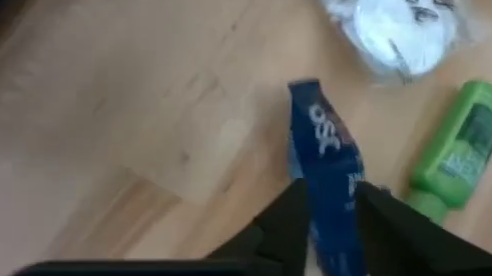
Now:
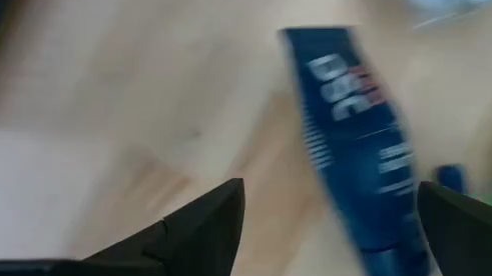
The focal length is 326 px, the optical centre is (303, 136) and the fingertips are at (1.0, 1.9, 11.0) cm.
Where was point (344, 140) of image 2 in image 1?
[323, 168]
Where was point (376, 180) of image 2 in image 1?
[343, 198]
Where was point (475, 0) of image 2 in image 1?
[411, 76]
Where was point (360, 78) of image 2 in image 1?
[333, 124]
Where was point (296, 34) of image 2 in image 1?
[295, 88]
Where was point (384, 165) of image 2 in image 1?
[347, 187]
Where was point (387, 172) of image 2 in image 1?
[349, 192]
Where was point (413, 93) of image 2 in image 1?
[359, 132]
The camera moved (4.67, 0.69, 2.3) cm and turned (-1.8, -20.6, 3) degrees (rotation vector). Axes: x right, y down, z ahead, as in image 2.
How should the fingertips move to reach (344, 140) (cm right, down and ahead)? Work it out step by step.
Match in image 1: (323, 168)
Lens distortion: small
Without the rotation = (323, 168) rotated by (1.8, 20.6, -3) degrees = (450, 156)
Parallax in x = 450 − 344 = 106 px
Pixels from centre = 450 − 303 = 147 px
Depth = (focal length × move right − pixels from centre × move ahead) ÷ parallax = (326 × 4.67 − 147 × 2.3) ÷ 106 = (1522.42 − 338.1) ÷ 106 = 1184.32 ÷ 106 = 11.2 cm
Right of the camera = (x − centre x) × depth ÷ focal length = (344 − 303) × 11.2 ÷ 326 = 1.4 cm
Down from the camera = (y − centre y) × depth ÷ focal length = (140 − 136) × 11.2 ÷ 326 = 0.1 cm
Offset = (right, down, depth) − fingertips = (1.4, 0.1, 11.2) − (1.0, 1.9, 11.0) = (0.4, -1.8, 0.2) cm
Would the fingertips close on that exact spot? maybe
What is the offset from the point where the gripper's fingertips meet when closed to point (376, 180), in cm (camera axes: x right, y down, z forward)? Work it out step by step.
Match in image 1: (343, 198)
Lens distortion: small
Without the rotation = (343, 198) rotated by (1.8, 20.6, -3) degrees = (476, 188)
Parallax in x = 476 − 376 = 100 px
Pixels from centre = 476 − 303 = 173 px
Depth = (focal length × move right − pixels from centre × move ahead) ÷ parallax = (326 × 4.67 − 173 × 2.3) ÷ 100 = (1522.42 − 397.9) ÷ 100 = 1124.52 ÷ 100 = 11.2 cm
Right of the camera = (x − centre x) × depth ÷ focal length = (376 − 303) × 11.2 ÷ 326 = 2.5 cm
Down from the camera = (y − centre y) × depth ÷ focal length = (180 − 136) × 11.2 ÷ 326 = 1.5 cm
Offset = (right, down, depth) − fingertips = (2.5, 1.5, 11.2) − (1.0, 1.9, 11.0) = (1.5, -0.4, 0.2) cm
Would the fingertips close on that exact spot? yes
